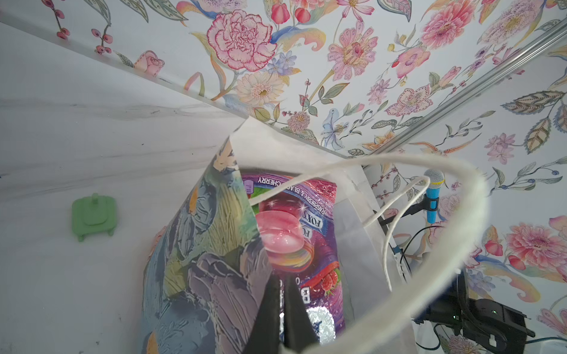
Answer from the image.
Could you work out the distance between the point at 480,94 and the point at 258,260 in cm? Number only. 100.6
Could you work out the distance between the point at 288,198 and the point at 181,108 in cm? Number only. 40.4
Could you work out the distance between the point at 113,113 and the point at 215,207 in cm? Number only. 38.1
Say which is more distant from the camera: the point at 258,260 or the point at 113,113. point at 113,113
